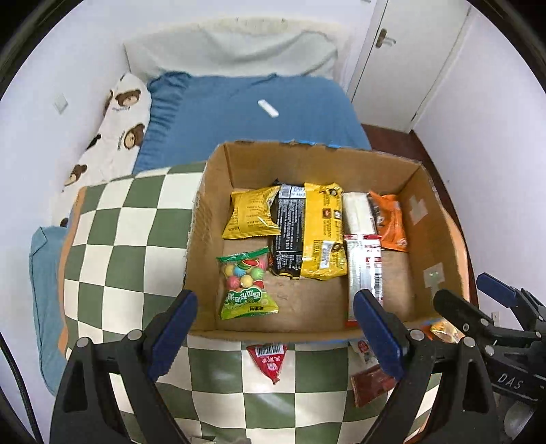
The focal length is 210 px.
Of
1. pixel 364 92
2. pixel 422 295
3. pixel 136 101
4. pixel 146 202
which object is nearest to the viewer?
pixel 422 295

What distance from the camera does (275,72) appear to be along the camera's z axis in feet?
3.519

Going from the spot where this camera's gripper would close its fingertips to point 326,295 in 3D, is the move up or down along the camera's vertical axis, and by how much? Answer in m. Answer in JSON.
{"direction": "down", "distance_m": 0.054}

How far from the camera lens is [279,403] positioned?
22.3 cm

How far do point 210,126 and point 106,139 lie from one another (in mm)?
525

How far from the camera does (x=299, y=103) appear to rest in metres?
0.965

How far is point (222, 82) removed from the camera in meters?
0.999

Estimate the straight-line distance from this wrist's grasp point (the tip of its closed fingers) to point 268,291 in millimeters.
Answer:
148

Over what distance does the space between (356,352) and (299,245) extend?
17.3 cm

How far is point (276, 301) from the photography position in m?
0.266

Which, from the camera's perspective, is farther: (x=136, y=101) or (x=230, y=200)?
(x=136, y=101)

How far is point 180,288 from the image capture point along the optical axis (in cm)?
26.4

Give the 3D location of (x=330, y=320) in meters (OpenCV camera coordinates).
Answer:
(0.080, 0.120, 0.256)

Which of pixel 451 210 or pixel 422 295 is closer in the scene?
pixel 422 295

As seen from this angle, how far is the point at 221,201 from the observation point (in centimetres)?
28.5

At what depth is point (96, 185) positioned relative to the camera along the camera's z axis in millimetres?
335

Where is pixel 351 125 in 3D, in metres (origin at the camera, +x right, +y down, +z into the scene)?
(0.411, -0.531, 0.921)

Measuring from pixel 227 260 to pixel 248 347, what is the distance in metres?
0.120

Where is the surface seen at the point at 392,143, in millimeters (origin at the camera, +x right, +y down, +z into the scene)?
(1118, -790, 1579)

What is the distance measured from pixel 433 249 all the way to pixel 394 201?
0.377ft

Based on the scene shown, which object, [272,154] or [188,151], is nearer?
[272,154]

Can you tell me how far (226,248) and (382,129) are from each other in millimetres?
2023

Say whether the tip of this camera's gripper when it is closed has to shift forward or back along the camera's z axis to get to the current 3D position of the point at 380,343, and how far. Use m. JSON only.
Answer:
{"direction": "back", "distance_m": 0.057}

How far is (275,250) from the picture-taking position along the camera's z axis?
27.3 cm

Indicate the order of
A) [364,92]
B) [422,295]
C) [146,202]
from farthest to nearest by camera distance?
1. [364,92]
2. [146,202]
3. [422,295]

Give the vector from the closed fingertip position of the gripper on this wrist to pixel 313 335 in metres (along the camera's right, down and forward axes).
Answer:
(0.049, 0.085, 0.087)

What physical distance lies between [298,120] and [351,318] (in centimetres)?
92.2
